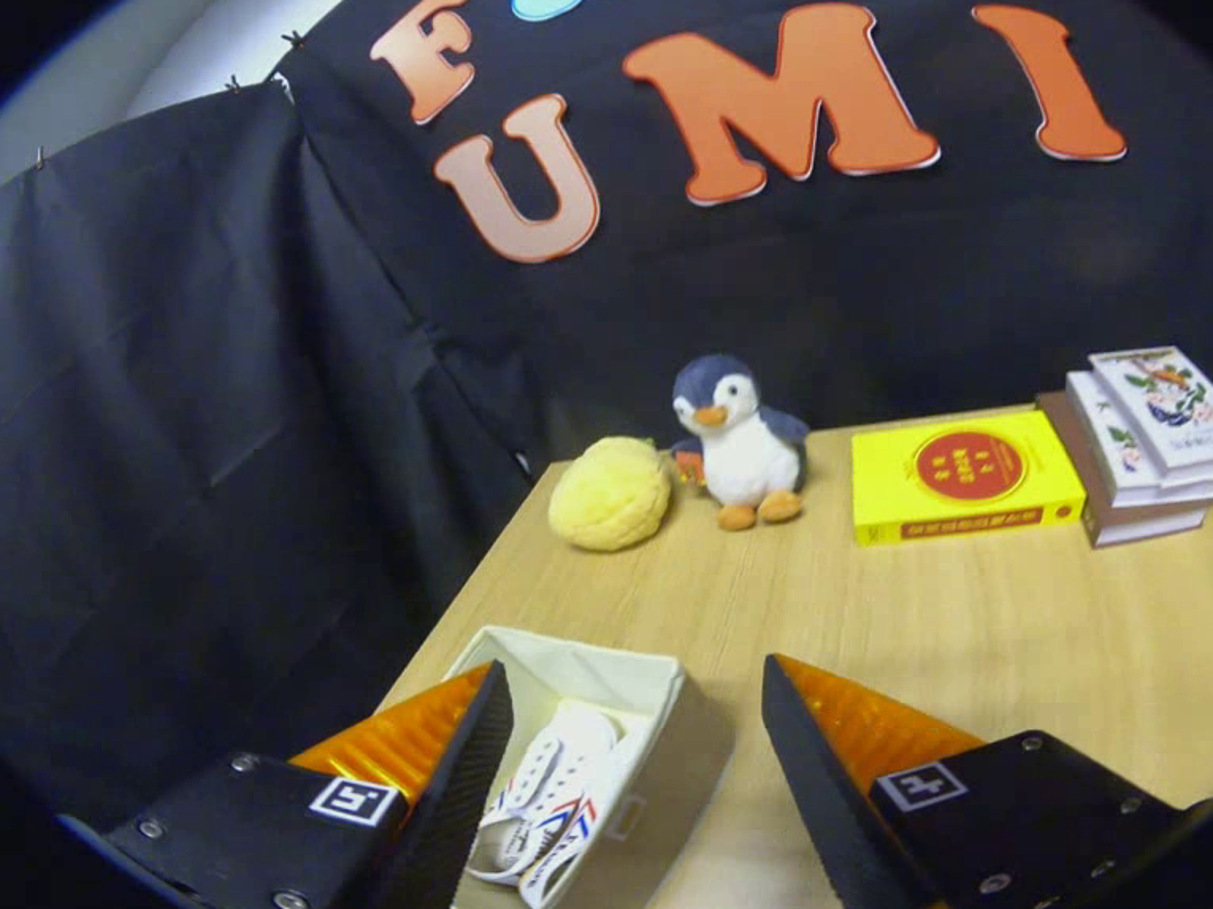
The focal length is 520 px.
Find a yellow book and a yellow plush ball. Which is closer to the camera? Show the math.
Yellow book: pixel (958, 478), depth: about 47.8 cm
Yellow plush ball: pixel (612, 494), depth: about 63.1 cm
Comparison: 47.8 < 63.1
Answer: yellow book
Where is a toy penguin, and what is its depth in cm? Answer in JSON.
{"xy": [746, 433], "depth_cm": 58.5}
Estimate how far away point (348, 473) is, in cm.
94.4
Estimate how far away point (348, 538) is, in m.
0.933
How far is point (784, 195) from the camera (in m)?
0.596
